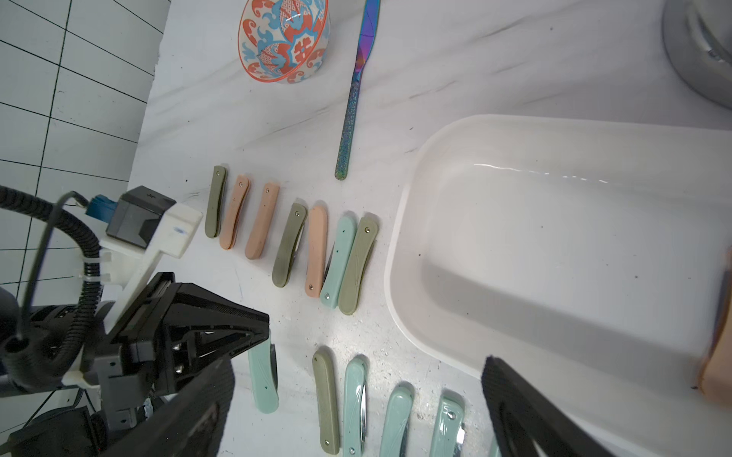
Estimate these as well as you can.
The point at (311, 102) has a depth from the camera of 330 mm.
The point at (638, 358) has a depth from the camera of 188 mm.
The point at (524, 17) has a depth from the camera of 238 mm.
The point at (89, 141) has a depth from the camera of 477 mm.
